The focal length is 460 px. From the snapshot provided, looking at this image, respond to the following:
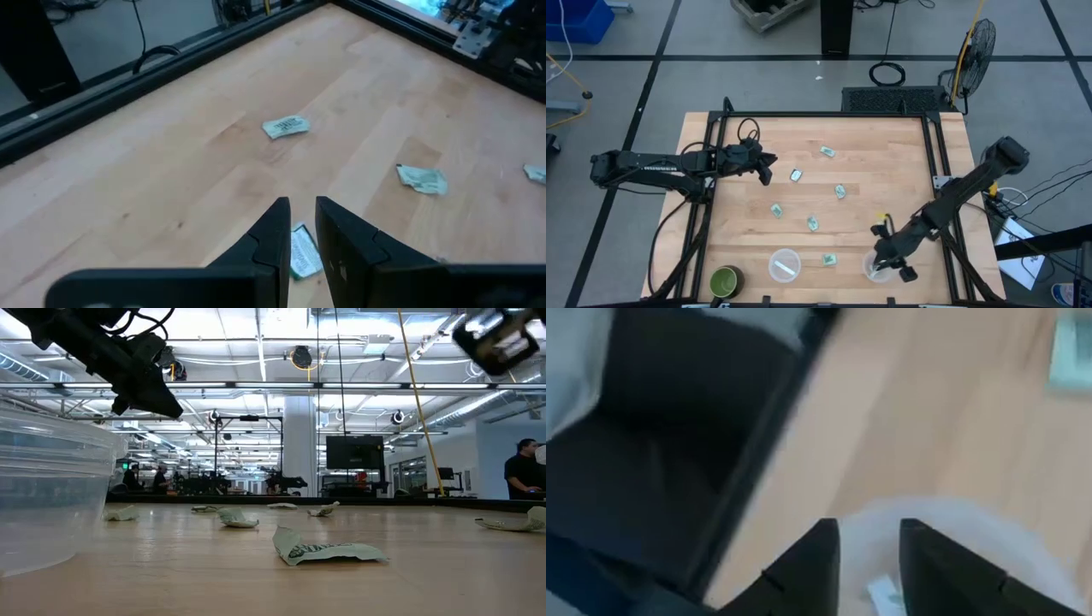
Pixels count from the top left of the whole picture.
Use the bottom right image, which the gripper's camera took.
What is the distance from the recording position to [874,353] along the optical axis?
262mm

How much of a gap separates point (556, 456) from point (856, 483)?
525 mm

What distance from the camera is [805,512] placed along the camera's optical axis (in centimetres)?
24.1

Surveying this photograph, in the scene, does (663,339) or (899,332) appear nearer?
(899,332)

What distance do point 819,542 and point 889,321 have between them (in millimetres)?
207

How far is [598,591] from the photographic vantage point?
0.598 metres

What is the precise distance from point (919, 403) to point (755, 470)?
0.099 meters

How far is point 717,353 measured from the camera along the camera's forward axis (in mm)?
633

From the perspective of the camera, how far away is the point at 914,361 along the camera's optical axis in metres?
0.251

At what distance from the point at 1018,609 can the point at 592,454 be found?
642 mm

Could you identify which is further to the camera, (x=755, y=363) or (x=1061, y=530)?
(x=755, y=363)

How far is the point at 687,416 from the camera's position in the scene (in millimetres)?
625

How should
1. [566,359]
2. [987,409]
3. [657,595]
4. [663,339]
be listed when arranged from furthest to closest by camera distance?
1. [663,339]
2. [566,359]
3. [657,595]
4. [987,409]

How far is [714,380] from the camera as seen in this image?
0.619m

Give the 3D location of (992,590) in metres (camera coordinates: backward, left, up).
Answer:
(-0.069, -0.026, -0.020)

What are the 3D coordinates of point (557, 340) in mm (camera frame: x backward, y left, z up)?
(-584, 338, 157)

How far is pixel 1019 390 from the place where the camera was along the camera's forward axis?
0.738 ft
